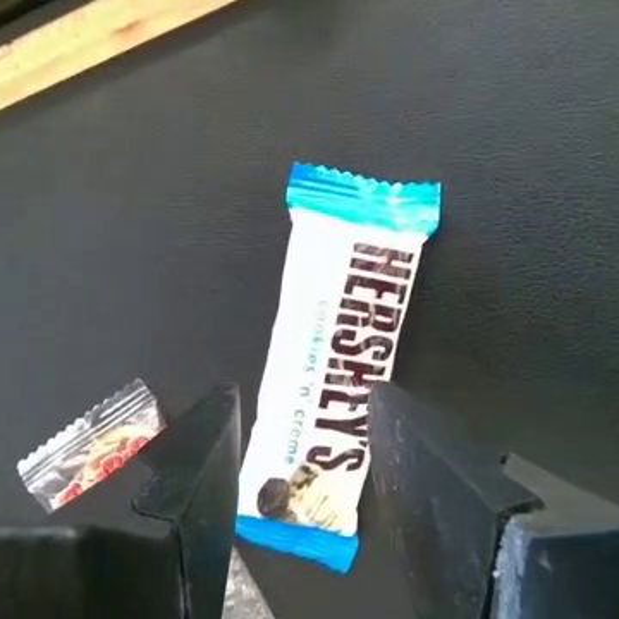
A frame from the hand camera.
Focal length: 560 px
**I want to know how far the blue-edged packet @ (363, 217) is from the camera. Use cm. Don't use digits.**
Twelve centimetres.

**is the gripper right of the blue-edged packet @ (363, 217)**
No.

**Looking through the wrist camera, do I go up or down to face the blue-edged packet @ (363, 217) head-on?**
Up.

